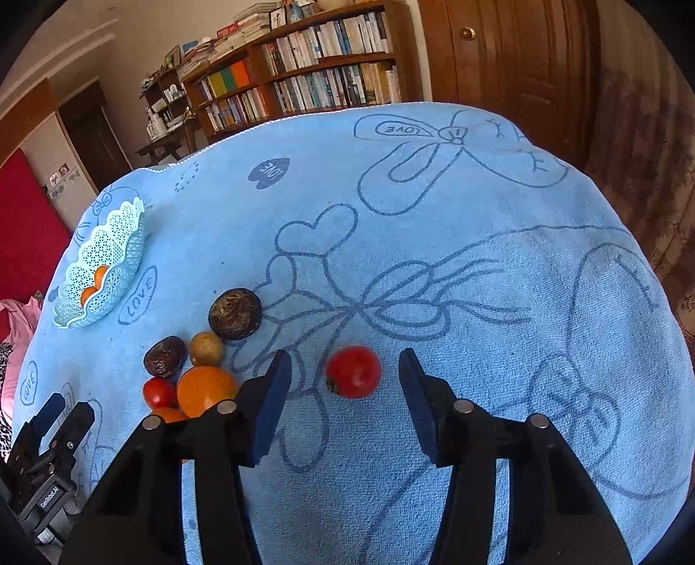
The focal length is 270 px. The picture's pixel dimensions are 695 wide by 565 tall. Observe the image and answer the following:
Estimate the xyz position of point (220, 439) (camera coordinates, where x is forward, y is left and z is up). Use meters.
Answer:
(0.061, 0.035, -0.043)

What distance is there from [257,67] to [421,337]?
1632 millimetres

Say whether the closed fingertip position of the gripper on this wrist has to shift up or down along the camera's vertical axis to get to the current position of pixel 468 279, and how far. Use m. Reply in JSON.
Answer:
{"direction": "up", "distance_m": 0.042}

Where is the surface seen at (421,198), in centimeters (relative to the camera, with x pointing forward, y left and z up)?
(22.9, -7.1, 8.2)

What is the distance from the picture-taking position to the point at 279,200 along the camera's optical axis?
10.96 inches

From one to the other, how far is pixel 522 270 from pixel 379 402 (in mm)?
135

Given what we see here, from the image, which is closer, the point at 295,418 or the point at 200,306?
the point at 295,418

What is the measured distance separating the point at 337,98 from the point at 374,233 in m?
1.273

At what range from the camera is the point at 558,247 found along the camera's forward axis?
159 mm

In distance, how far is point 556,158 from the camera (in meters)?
0.214

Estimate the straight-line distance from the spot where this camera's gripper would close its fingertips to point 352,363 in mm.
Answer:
4

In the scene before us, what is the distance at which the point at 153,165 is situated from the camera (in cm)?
222.8

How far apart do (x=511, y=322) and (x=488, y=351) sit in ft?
0.084

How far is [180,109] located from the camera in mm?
1737

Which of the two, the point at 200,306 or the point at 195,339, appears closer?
the point at 195,339

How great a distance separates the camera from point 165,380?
0.511 ft

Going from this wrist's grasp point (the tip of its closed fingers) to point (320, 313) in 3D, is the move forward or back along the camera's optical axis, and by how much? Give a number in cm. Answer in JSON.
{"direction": "forward", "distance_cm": 5.2}

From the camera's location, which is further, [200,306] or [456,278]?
[200,306]

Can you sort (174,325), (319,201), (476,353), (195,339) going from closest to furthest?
1. (476,353)
2. (195,339)
3. (174,325)
4. (319,201)

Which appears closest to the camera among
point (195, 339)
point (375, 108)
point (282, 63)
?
point (195, 339)

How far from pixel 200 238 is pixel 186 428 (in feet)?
0.841

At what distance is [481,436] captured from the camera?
0.061 meters

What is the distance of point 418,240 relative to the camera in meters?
0.202

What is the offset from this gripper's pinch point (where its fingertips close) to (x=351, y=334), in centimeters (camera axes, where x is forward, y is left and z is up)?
(3.8, -0.3, 0.7)

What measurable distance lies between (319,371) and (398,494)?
87 millimetres

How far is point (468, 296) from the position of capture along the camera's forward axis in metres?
0.164

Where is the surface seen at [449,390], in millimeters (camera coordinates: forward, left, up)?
(83, -37, -36)
